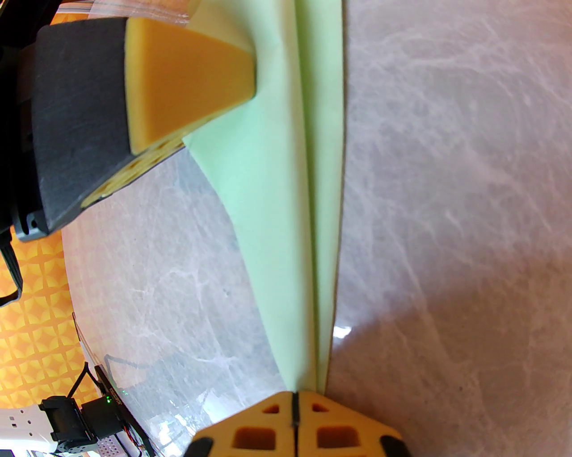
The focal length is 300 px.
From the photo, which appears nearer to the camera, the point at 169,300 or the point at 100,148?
the point at 100,148

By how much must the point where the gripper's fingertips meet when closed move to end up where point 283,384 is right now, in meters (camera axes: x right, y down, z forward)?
(-0.005, 0.000, 0.009)

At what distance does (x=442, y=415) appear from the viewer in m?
0.060

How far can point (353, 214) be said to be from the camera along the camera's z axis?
6.8cm

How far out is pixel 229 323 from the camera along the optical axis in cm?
11.2

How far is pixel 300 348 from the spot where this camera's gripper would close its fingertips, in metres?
0.019

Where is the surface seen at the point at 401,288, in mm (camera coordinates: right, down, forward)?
(24, 9, 64)

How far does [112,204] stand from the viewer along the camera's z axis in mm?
183

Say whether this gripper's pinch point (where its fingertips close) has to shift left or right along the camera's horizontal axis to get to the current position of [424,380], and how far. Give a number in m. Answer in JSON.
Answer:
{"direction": "right", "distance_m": 0.030}

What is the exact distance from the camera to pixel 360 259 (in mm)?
69

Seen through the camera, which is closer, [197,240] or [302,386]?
[302,386]

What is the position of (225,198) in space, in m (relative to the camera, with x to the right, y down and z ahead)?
(-0.022, -0.016, 0.096)

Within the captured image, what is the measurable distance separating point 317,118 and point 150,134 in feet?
0.134

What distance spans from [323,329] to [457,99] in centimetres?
6.7

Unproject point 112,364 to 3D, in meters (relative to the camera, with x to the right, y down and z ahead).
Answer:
(-0.224, 0.148, 0.301)

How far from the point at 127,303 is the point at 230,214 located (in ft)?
0.499

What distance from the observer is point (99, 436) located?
0.968 feet

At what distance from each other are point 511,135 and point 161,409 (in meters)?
0.272

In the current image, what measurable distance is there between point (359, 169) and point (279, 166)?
0.023 m

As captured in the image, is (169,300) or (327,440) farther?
(169,300)

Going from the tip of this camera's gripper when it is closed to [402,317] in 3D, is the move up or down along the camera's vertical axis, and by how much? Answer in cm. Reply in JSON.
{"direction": "up", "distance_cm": 3.3}

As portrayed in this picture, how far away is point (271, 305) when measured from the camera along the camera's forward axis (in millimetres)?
91

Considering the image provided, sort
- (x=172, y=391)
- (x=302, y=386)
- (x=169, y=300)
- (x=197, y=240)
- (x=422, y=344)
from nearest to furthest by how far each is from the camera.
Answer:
(x=422, y=344) < (x=302, y=386) < (x=197, y=240) < (x=169, y=300) < (x=172, y=391)

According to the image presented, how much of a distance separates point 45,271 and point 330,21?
2.177ft

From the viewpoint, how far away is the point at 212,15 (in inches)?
3.23

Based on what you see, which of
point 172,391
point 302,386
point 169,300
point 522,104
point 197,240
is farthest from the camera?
point 172,391

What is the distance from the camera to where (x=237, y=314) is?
108mm
